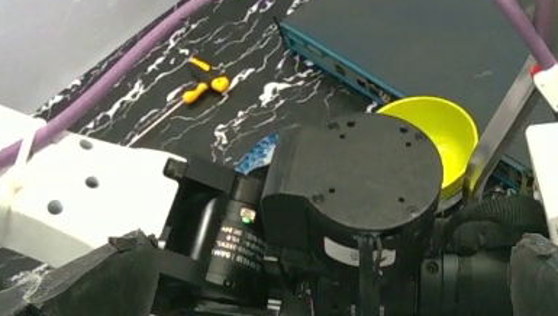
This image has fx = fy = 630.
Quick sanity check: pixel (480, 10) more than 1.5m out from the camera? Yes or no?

No

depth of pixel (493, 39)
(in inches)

Its depth is about 25.8in.

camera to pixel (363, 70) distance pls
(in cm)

Looks like 68.4cm.

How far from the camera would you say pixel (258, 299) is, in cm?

The depth is 30.2cm.

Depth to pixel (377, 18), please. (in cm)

72.9cm.

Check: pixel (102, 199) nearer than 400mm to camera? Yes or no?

Yes

